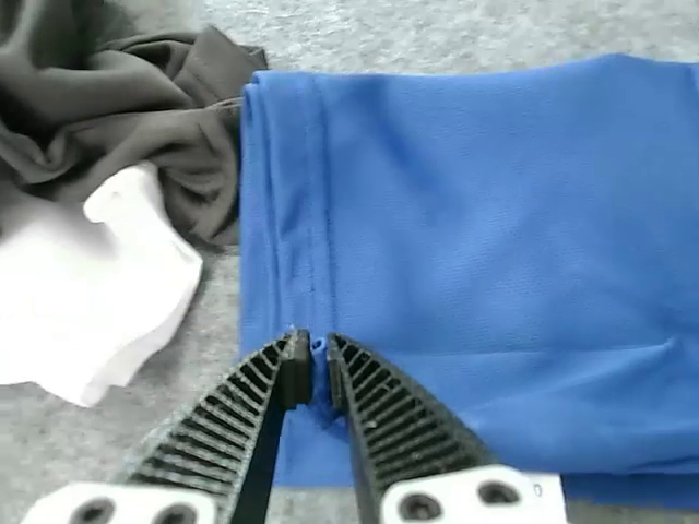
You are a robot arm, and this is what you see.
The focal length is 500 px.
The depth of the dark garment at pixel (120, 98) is 167 mm.
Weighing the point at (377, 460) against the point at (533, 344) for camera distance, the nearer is the point at (377, 460).
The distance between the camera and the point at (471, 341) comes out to 153 mm.
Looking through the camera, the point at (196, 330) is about 184 mm away.
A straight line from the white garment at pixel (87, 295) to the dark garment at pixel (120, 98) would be 69 mm long.
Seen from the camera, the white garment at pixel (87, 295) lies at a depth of 176 mm.
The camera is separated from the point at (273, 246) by 163 mm.
